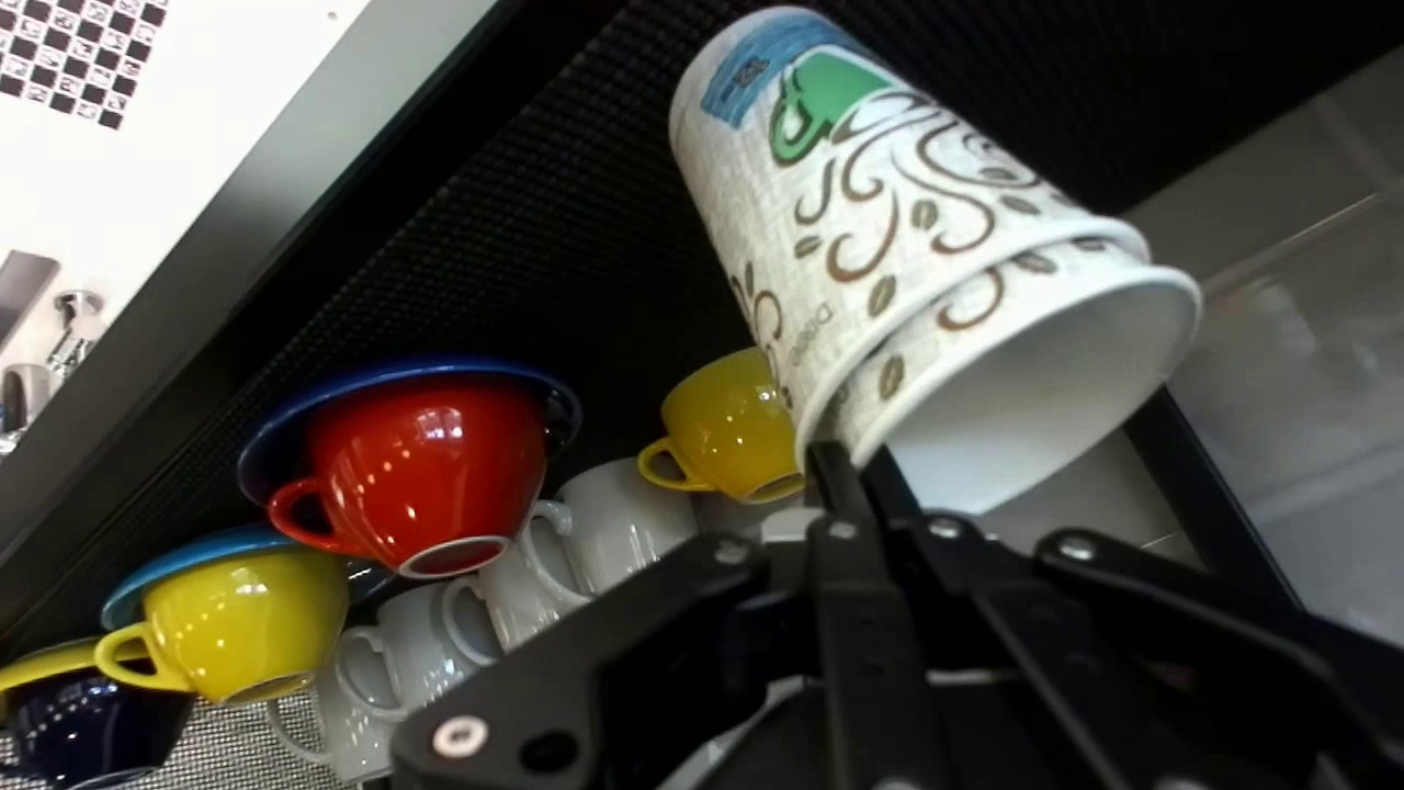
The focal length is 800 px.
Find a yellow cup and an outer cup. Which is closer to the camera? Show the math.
Yellow cup: pixel (728, 429), depth ≈ 40.5 cm
Outer cup: pixel (855, 187), depth ≈ 17.0 cm
Comparison: 17.0 < 40.5
Answer: outer cup
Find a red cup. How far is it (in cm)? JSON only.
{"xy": [429, 473], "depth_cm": 30.1}
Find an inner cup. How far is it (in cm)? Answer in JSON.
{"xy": [1043, 383], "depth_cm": 19.8}
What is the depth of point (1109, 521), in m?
0.404
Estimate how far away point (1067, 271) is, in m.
0.143
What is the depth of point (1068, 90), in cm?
29.6
